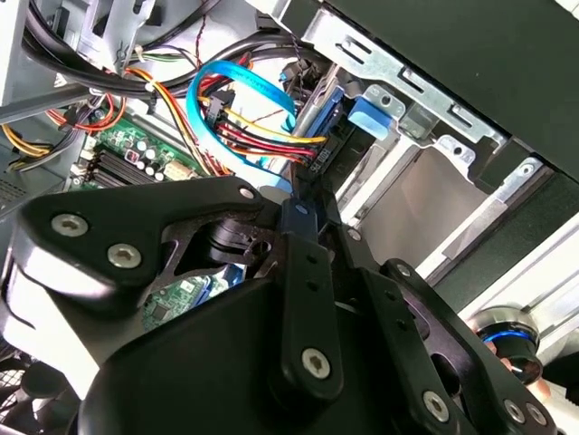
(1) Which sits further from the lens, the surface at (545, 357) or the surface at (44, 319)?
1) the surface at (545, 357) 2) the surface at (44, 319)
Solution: 1
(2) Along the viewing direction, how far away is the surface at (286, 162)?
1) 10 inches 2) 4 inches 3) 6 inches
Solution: 3
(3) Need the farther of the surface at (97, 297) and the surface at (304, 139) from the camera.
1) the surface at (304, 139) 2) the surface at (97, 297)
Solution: 1
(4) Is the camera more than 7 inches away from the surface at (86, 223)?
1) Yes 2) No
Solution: 2
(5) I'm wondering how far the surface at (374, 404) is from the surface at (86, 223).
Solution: 3 inches.
